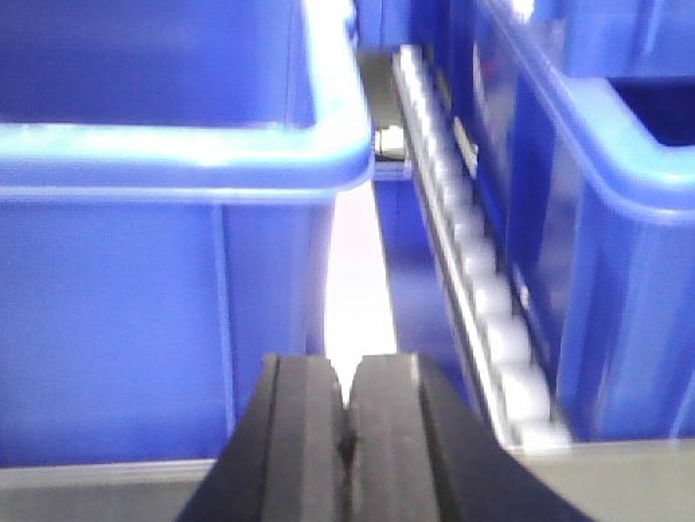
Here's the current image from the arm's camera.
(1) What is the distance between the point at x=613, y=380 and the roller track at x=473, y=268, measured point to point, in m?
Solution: around 0.155 m
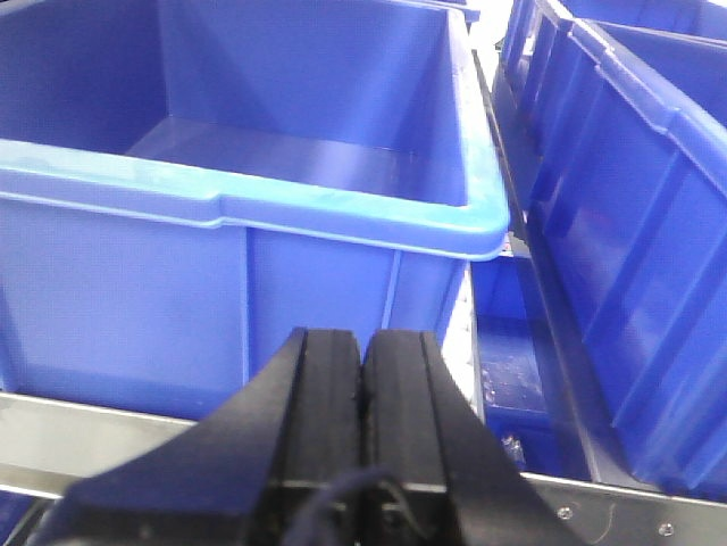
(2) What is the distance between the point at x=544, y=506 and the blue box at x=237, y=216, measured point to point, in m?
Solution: around 0.182 m
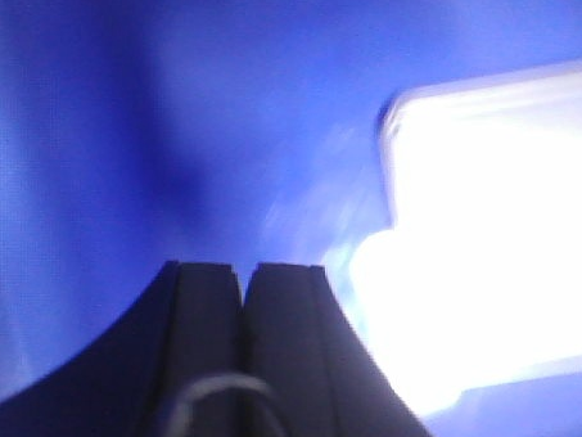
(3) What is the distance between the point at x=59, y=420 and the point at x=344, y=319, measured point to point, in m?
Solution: around 0.047 m
